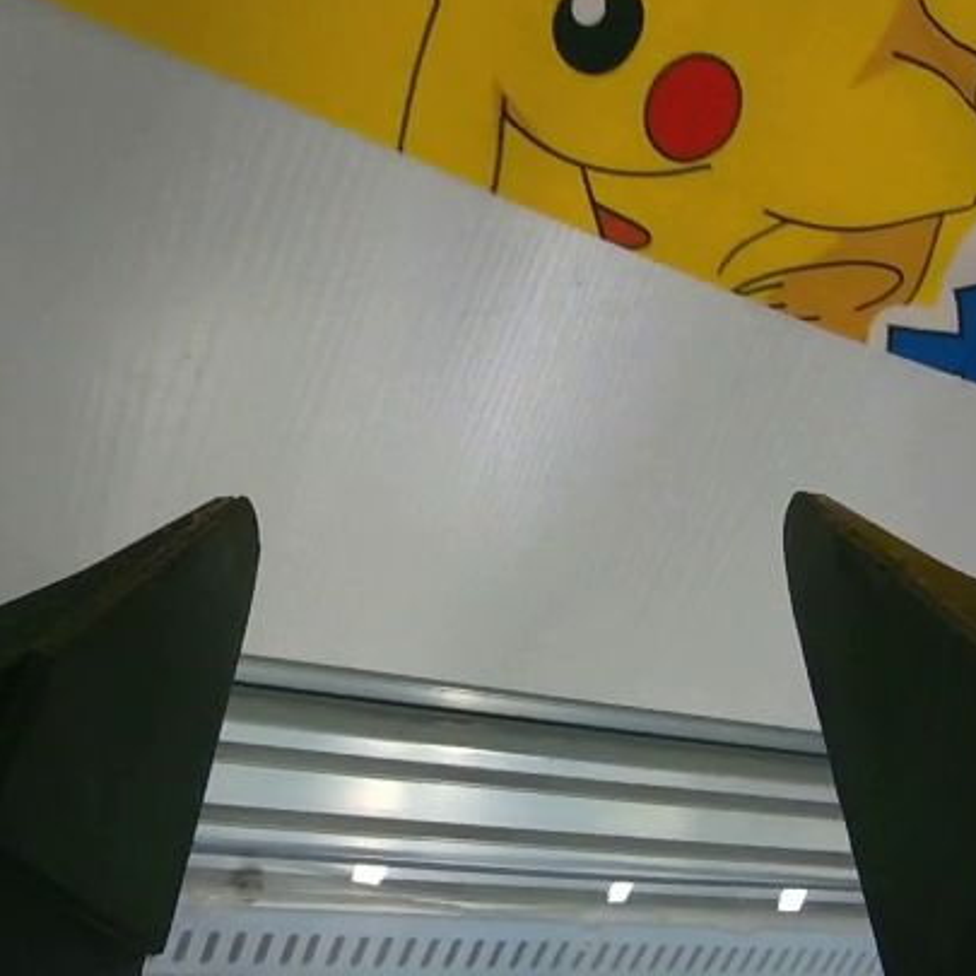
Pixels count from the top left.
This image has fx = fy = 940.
1. how far left or right do the fingers have to go to be in line with the yellow cloth seen at [880, 73]
Report lengths in cm. Round it. Spell it out.
Twelve centimetres right
2. From the tips of the fingers, how far forward along the approach axis is the yellow cloth seen at [880, 73]? Report lengths in cm. Round it. Spell it out.
Twenty-one centimetres
